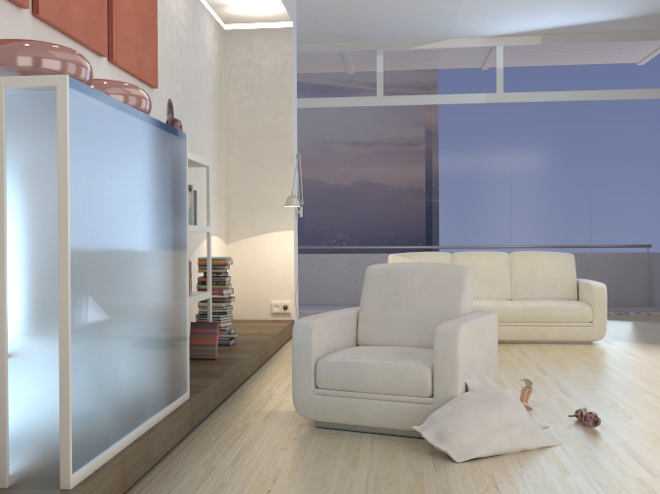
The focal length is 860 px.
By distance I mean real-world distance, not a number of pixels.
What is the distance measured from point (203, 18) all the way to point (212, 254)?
2.21m

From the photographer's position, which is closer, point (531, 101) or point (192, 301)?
point (192, 301)

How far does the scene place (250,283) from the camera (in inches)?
352

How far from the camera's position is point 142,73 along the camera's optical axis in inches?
231

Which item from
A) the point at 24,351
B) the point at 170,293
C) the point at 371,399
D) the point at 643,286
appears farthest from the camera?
the point at 643,286

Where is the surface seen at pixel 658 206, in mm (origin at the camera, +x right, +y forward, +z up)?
(4148, 11140, 511)

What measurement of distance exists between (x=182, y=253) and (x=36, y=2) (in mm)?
1427

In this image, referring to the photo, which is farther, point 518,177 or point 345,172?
point 345,172

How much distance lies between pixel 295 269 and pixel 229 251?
0.72m

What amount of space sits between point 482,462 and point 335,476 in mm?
696

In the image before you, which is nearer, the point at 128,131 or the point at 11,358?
the point at 11,358

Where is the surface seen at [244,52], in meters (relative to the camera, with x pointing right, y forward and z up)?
(-0.88, 8.90, 2.01)

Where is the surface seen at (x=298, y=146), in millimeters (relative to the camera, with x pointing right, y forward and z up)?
(-610, 16532, 1931)

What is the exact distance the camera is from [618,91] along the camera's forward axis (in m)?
11.1

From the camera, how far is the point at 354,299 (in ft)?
41.2

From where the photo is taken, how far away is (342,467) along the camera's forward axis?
379 cm

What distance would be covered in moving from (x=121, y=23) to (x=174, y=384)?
2.48 m

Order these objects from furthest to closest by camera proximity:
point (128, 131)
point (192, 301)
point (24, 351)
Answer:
point (192, 301) > point (128, 131) > point (24, 351)

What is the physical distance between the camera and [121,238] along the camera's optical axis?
341 cm

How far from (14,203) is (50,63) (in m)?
0.57

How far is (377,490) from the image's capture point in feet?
11.3

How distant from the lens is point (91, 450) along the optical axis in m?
3.06

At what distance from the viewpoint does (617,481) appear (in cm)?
359
